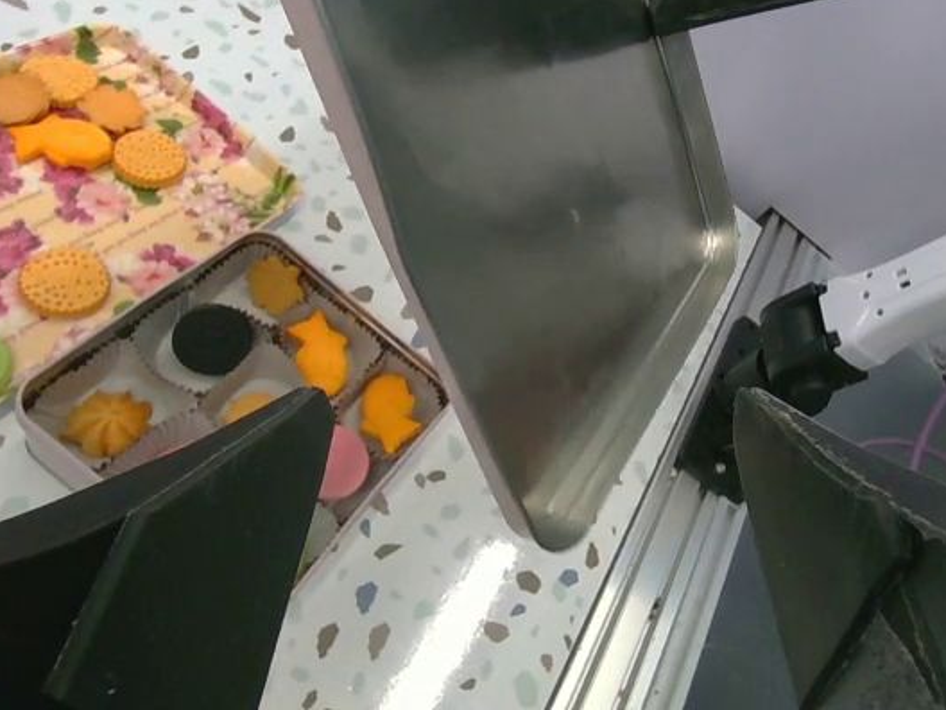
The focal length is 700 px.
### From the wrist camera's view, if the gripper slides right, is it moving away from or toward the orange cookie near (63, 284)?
away from

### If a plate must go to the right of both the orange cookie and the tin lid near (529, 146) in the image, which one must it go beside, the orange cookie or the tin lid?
the tin lid

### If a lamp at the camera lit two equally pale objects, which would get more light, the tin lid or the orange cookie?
the tin lid

